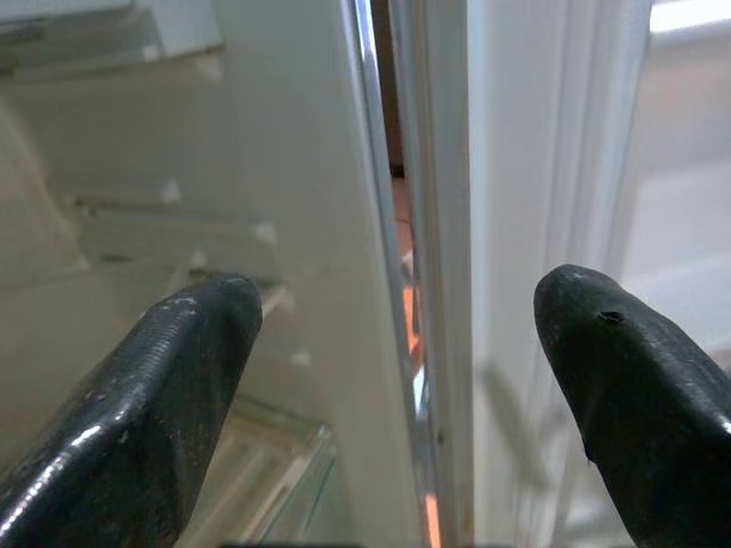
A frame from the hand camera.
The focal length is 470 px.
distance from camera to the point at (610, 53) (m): 0.170
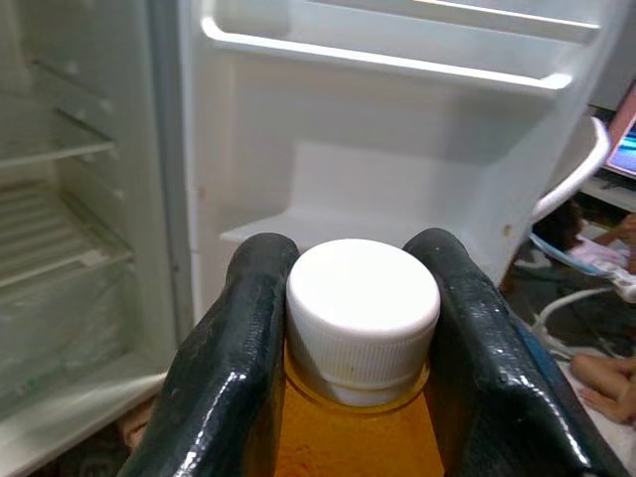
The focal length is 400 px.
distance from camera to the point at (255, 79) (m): 0.399
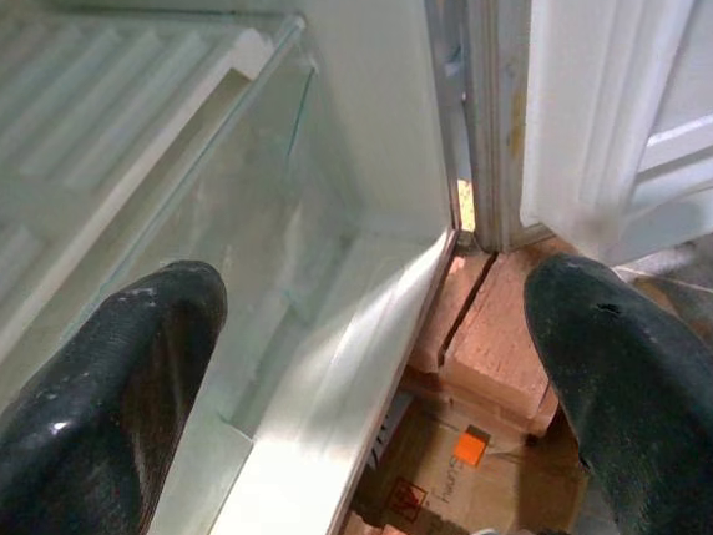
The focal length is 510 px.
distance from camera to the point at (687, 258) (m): 0.710
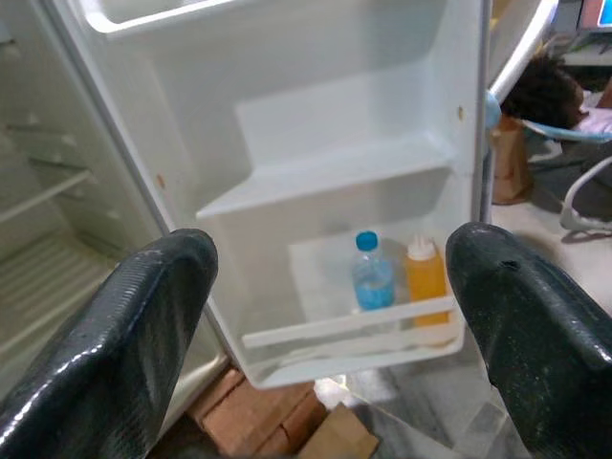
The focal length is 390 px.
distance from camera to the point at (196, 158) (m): 0.486
